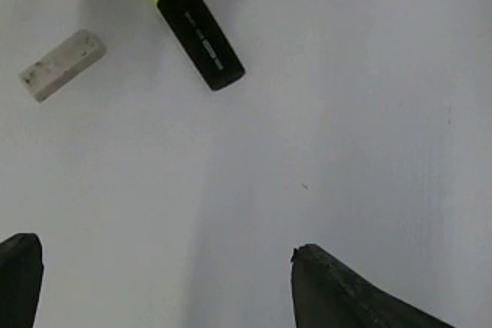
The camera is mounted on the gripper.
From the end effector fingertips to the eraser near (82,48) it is 26.0 cm.
